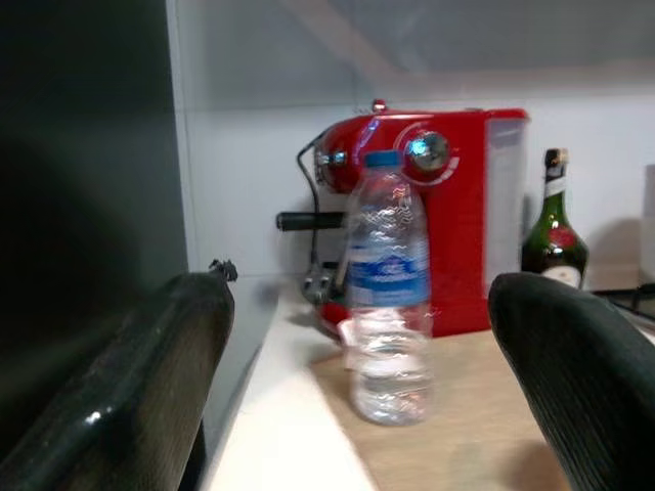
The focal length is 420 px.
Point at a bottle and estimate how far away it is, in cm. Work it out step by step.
Location: (388, 308)
Endpoints: (383, 423), (388, 151)
Size in pixels = √((388 − 383)² + (423 − 151)²) = 272 px
Real size ≈ 20.7 cm
Distance from the camera = focal length × real size / size in pixels = 420 × 20.7 / 272 = 32.0 cm
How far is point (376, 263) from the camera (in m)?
0.304
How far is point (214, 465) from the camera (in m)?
0.283
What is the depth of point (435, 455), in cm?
28.2
